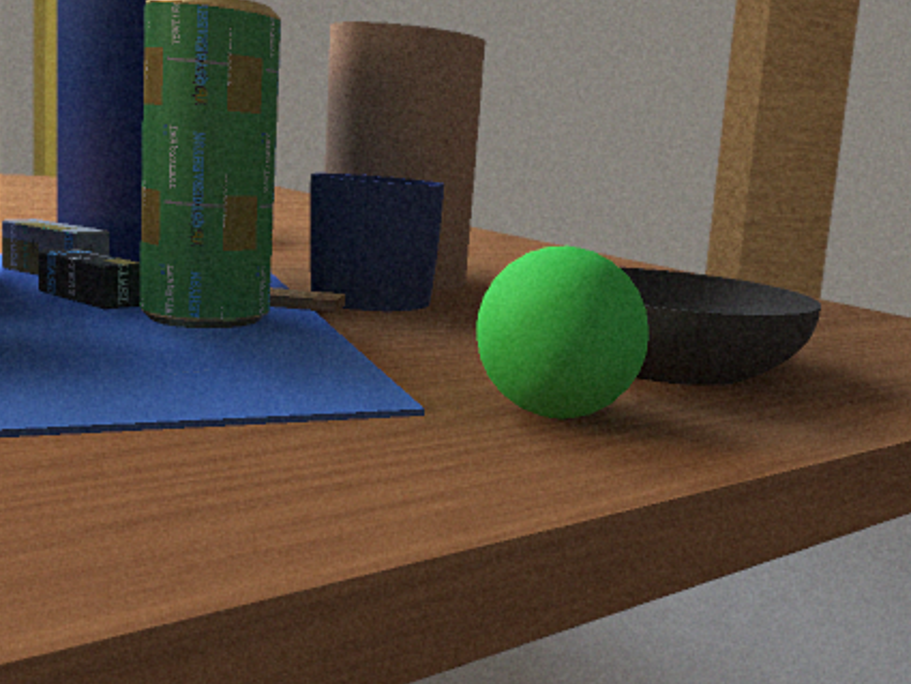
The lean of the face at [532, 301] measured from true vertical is 28°.
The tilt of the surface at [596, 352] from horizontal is 89°.
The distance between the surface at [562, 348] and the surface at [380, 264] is 20.5 cm.
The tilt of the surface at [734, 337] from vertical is 16°.
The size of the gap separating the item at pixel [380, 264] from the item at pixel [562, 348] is 15.1 cm.
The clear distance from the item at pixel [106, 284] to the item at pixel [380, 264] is 8.5 cm.
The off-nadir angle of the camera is 78°.
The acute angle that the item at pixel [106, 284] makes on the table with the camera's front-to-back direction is 52°.
